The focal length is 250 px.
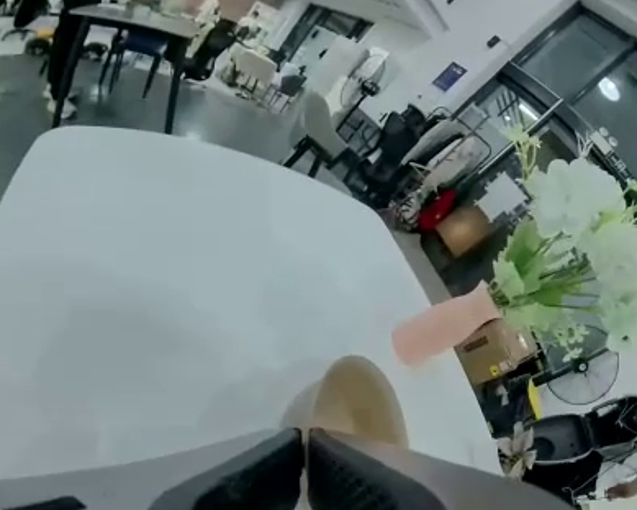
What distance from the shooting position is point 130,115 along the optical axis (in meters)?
1.854

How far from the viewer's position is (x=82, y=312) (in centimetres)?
16.8

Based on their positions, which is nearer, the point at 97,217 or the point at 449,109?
the point at 97,217

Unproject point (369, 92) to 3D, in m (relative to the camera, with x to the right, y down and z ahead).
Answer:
(0.650, -2.108, 3.039)

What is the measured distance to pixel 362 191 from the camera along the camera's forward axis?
10.658ft

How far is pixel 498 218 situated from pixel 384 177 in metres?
1.753

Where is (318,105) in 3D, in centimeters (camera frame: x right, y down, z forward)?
(0.5, -86.9, 139.6)

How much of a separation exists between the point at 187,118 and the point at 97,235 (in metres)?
3.069

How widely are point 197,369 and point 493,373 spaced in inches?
112.00

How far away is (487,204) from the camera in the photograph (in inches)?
122.96

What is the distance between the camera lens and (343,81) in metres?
3.995

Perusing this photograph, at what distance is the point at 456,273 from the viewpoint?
335.5 centimetres

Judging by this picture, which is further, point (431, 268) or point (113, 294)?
point (431, 268)

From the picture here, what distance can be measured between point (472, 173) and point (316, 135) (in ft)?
8.822

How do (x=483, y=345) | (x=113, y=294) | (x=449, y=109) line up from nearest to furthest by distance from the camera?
(x=113, y=294)
(x=483, y=345)
(x=449, y=109)

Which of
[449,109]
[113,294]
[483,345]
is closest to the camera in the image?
[113,294]

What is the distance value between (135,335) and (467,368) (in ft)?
9.603

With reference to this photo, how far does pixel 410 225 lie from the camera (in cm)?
358.0

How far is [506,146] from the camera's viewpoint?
9.600 ft

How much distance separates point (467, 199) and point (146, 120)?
153.08 inches

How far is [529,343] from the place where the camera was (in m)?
2.230

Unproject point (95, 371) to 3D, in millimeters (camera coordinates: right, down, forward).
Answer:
(-185, 86, 145)

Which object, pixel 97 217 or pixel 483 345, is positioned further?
pixel 483 345
